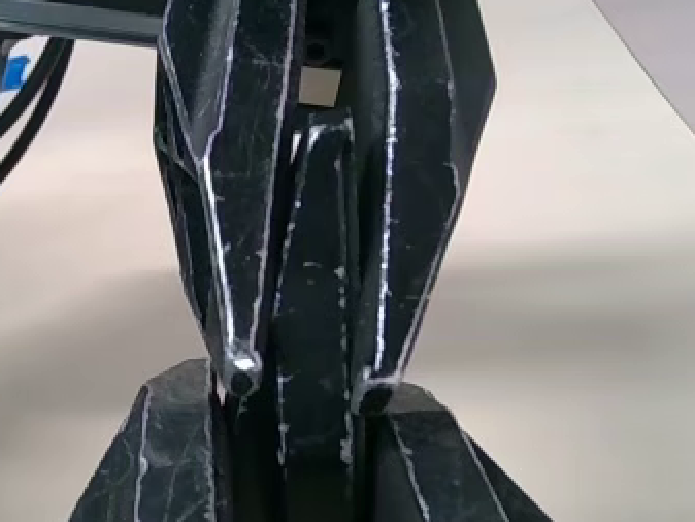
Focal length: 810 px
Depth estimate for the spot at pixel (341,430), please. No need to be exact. 0.07 metres
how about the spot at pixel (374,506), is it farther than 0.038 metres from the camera Yes
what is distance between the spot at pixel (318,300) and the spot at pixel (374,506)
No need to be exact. 0.02 metres
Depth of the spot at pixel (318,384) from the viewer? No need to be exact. 0.07 metres
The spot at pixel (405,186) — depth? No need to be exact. 0.09 metres
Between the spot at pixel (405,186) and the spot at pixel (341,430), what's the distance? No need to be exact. 0.03 metres
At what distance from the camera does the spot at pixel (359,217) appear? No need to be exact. 0.09 metres
